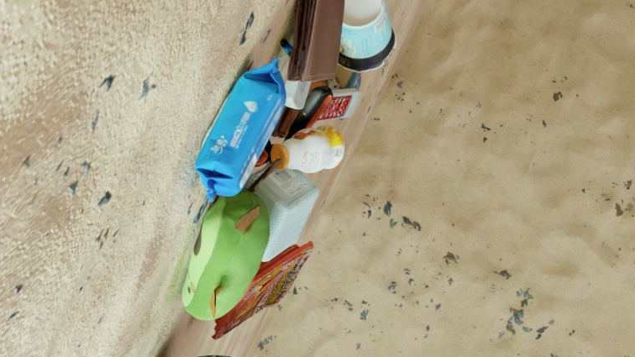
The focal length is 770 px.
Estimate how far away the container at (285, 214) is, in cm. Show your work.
Endpoints: (277, 170), (277, 255)
True span ~ 12.2 cm
Apparent span = 255 - 170 = 85 px
Depth = focal length * true span / apparent span = 770 * 12.2 / 85 = 110.5 cm
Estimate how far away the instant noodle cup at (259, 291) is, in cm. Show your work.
Endpoints: (295, 245), (217, 339)
True span ~ 19.9 cm
Apparent span = sqrt((295 - 217)**2 + (339 - 245)**2) = 122 px
Depth = focal length * true span / apparent span = 770 * 19.9 / 122 = 125.6 cm
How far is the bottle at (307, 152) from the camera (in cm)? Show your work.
Endpoints: (270, 159), (344, 143)
True span ~ 10.5 cm
Apparent span = sqrt((344 - 270)**2 + (159 - 143)**2) = 76 px
Depth = focal length * true span / apparent span = 770 * 10.5 / 76 = 106.4 cm
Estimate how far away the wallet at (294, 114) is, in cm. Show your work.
Endpoints: (327, 83), (272, 139)
True span ~ 12.0 cm
Apparent span = sqrt((327 - 272)**2 + (139 - 83)**2) = 78 px
Depth = focal length * true span / apparent span = 770 * 12.0 / 78 = 118.5 cm
